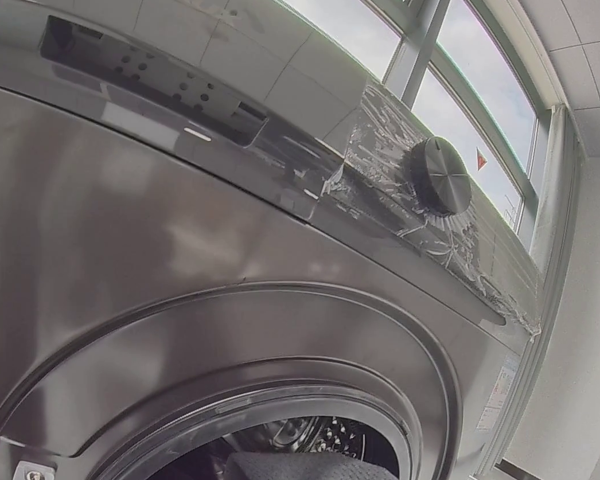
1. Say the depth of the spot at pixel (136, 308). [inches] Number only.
5
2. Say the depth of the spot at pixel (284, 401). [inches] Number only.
7
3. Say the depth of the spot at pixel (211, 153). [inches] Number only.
6
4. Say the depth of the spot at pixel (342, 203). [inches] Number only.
7
